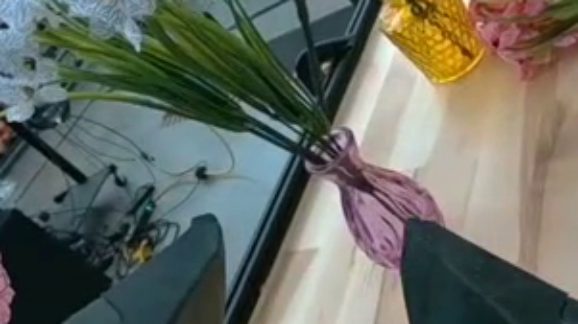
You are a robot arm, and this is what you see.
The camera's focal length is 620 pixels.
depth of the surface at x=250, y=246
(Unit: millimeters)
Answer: 566 mm
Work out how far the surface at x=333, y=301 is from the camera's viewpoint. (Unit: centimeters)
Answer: 47.0 cm
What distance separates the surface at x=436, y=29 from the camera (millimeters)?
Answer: 530 mm
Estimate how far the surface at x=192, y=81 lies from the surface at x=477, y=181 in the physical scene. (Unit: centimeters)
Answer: 24.3 cm
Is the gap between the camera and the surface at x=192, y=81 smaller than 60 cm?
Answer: yes
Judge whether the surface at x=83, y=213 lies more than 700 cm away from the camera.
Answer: no
